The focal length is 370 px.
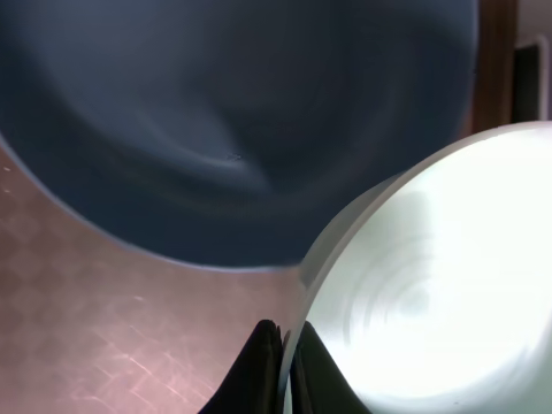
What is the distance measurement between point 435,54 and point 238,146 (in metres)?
0.105

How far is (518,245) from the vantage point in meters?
0.118

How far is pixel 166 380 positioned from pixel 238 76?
16.2cm

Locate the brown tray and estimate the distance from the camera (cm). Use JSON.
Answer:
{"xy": [48, 322], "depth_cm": 17.9}

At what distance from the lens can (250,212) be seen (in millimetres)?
178

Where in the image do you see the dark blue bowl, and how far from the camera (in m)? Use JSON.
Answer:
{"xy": [209, 115], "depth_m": 0.188}

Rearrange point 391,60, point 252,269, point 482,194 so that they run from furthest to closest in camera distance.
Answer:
point 391,60 → point 252,269 → point 482,194

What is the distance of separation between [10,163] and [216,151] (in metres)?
0.093

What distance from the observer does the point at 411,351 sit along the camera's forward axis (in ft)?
0.399

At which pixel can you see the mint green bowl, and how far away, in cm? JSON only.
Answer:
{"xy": [461, 265], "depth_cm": 11.8}

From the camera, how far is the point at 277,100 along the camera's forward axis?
0.640 feet

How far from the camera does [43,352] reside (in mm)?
179

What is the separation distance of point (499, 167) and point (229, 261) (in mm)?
98

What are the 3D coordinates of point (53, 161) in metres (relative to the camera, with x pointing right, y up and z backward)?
(-0.082, 0.017, -0.137)

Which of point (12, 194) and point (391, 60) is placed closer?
point (12, 194)

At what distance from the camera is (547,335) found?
12.4 centimetres

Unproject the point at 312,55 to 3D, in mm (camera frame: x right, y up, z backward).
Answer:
(19, 80, -197)

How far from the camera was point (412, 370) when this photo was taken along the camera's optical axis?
12.3 cm

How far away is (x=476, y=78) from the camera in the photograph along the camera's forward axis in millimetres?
223

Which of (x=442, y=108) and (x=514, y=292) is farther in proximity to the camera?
(x=442, y=108)
